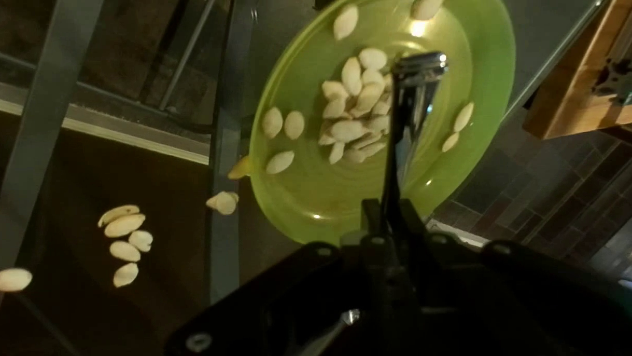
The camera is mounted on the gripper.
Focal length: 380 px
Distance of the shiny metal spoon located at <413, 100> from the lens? 118 mm
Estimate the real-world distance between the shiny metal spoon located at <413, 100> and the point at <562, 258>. 2901 mm
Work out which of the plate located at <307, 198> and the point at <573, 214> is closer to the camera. The plate located at <307, 198>
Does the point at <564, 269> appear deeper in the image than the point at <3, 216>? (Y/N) N
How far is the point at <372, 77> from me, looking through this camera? 221 mm
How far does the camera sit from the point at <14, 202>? 200 mm
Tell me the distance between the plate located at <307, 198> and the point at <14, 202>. 161 mm
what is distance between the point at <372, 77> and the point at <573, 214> 2616 mm
